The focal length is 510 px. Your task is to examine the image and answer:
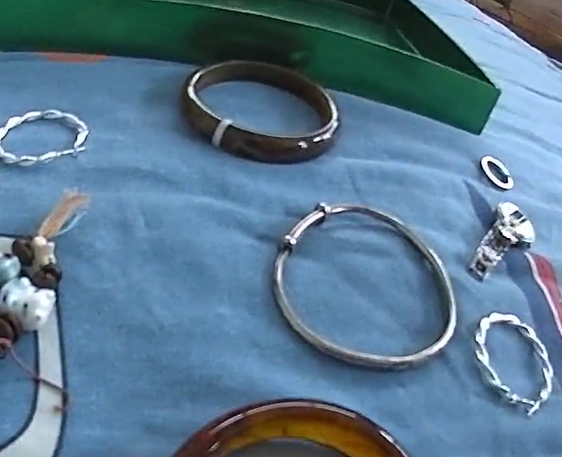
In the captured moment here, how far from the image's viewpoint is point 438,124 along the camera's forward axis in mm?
292

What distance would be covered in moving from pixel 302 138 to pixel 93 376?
13.4 cm

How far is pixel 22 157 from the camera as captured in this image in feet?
0.609

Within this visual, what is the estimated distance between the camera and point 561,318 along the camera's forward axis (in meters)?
0.206

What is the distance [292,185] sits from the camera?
0.208 meters

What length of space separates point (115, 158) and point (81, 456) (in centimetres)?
12.1

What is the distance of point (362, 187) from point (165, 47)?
12.8 cm

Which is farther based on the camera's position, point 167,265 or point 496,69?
point 496,69

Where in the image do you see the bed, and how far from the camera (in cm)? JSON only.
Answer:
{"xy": [167, 276], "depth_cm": 16.2}

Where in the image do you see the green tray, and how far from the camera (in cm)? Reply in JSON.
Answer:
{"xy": [225, 36], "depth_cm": 25.7}

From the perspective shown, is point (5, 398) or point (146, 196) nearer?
point (5, 398)

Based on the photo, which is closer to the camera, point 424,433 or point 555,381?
point 424,433

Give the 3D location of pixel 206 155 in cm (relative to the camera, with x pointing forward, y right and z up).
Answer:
(20.9, -2.9, 3.1)

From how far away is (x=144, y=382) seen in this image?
0.438 ft

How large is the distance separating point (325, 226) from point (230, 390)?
0.080 meters

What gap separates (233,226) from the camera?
0.184 m

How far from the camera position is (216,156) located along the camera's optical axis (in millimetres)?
209

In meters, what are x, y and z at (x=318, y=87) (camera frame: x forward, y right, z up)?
(0.253, 0.021, 0.072)

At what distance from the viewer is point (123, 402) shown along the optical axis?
127mm
